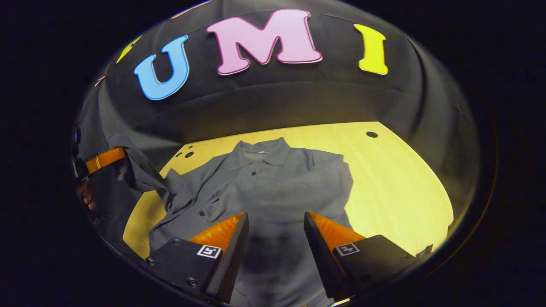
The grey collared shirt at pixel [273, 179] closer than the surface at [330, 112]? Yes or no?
Yes
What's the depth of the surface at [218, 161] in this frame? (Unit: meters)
0.466 meters
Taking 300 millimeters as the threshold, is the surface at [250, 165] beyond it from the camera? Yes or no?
Yes
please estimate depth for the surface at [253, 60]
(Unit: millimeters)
335 millimeters
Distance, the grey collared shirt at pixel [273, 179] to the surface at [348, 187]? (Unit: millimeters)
201 millimeters
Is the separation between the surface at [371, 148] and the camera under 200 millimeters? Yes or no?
No
